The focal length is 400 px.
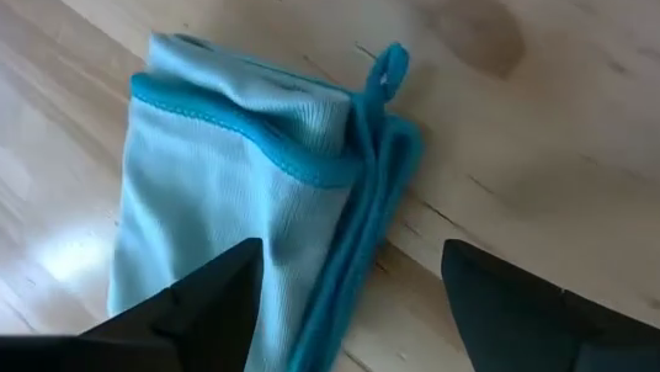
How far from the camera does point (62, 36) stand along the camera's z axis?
6.44 inches

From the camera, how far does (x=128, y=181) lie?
0.14 m

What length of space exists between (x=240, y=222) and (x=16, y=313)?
188 millimetres

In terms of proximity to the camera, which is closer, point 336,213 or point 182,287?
point 182,287

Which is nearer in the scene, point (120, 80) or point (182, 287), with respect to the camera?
point (182, 287)

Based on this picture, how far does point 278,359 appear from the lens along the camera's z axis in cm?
12.1

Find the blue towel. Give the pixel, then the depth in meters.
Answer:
(241, 198), 0.123 meters

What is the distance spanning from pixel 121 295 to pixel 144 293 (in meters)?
0.01

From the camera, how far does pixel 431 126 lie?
114 millimetres

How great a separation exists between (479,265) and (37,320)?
23.8 cm

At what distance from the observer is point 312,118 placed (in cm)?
10.3

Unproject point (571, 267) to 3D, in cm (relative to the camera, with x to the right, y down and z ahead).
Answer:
(6.5, 2.2, 10.8)

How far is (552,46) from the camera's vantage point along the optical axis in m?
0.10

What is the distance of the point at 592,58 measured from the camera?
9.7 centimetres

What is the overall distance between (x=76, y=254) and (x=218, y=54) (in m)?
0.13

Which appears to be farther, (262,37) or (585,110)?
(262,37)

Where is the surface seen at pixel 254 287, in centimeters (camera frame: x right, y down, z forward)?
(-1.8, 2.4, 9.4)

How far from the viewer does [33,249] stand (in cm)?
20.2
